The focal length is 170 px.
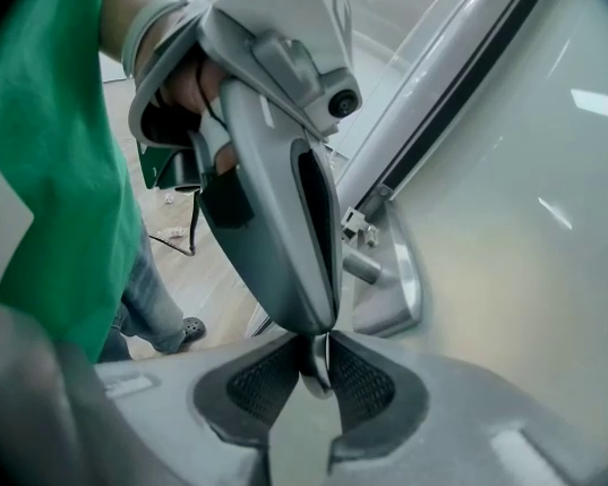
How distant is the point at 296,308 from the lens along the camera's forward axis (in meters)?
0.09

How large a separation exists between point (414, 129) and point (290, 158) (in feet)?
0.51

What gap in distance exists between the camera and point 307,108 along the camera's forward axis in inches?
3.91

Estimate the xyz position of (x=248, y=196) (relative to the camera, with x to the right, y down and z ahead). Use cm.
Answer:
(-2.3, -1.9, 6.8)

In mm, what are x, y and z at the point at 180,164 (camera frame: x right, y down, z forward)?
(-88, -55, 102)

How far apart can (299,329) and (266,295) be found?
2.7 centimetres

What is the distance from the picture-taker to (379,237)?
15.5cm

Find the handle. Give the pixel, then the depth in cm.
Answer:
[396, 282], 10.5 cm

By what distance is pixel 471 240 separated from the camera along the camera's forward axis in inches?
2.66

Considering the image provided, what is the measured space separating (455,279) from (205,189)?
0.432 ft

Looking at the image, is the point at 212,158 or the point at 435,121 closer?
the point at 212,158

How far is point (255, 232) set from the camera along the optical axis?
0.241 ft

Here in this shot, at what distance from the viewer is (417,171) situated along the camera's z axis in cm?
14.8

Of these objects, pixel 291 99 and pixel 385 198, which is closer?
pixel 291 99

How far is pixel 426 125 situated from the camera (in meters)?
0.13

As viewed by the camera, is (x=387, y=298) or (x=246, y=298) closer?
(x=387, y=298)

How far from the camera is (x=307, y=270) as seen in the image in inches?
3.21

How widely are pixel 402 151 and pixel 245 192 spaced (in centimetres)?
18.0
